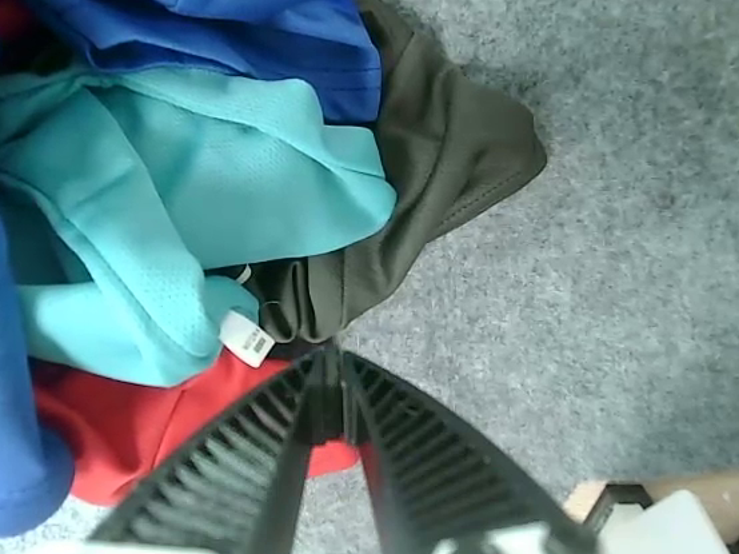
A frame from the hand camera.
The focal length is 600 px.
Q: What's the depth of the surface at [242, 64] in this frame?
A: ~16.7 cm.
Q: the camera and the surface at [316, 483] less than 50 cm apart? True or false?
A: True.
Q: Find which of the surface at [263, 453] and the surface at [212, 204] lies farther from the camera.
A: The surface at [212, 204].
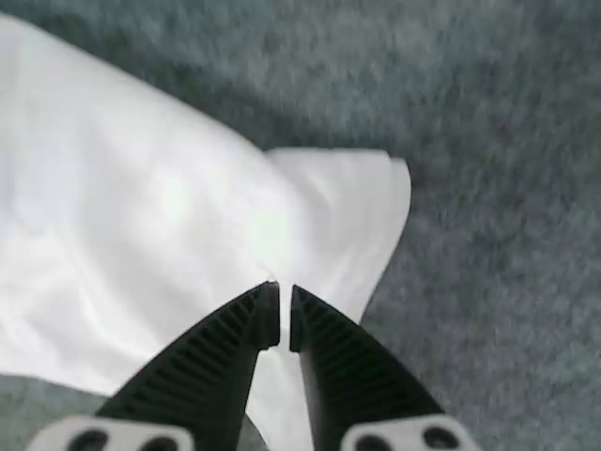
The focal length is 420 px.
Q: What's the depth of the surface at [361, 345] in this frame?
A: ~10.2 cm.
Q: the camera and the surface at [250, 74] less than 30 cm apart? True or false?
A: True.
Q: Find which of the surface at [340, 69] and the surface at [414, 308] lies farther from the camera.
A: The surface at [414, 308].
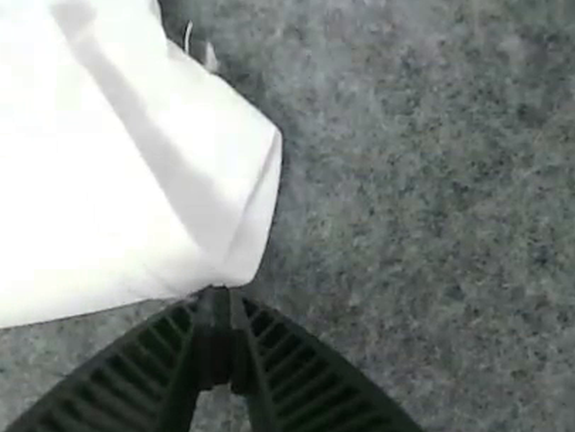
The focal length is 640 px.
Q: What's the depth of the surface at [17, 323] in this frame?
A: ~13.3 cm.
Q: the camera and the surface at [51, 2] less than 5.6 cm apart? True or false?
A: False.
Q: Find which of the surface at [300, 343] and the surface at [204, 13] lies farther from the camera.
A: The surface at [204, 13].
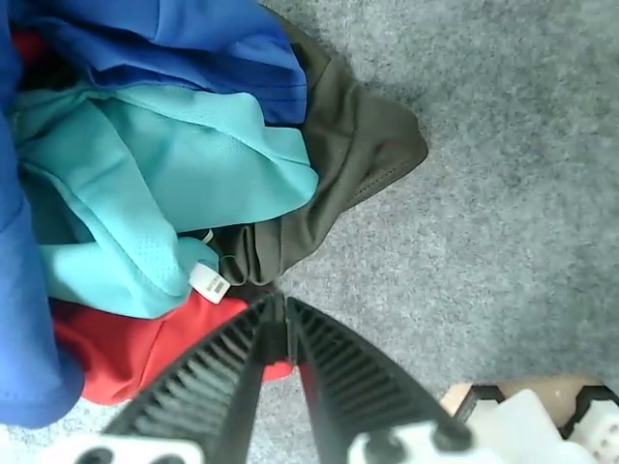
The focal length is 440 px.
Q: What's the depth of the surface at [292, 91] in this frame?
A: ~19.3 cm.
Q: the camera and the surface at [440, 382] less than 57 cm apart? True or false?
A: True.
